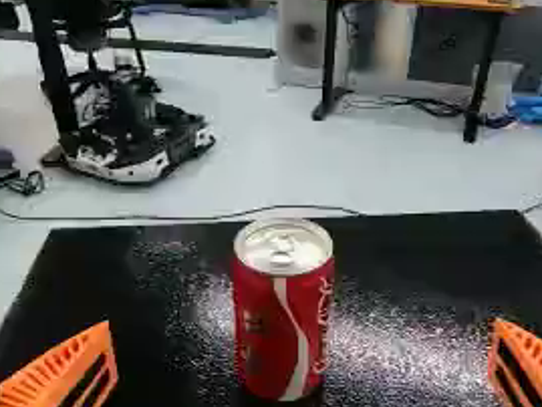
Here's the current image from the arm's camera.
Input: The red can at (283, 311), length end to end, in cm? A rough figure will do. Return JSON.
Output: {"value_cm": 11}
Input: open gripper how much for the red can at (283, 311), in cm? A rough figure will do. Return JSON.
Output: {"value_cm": 5}
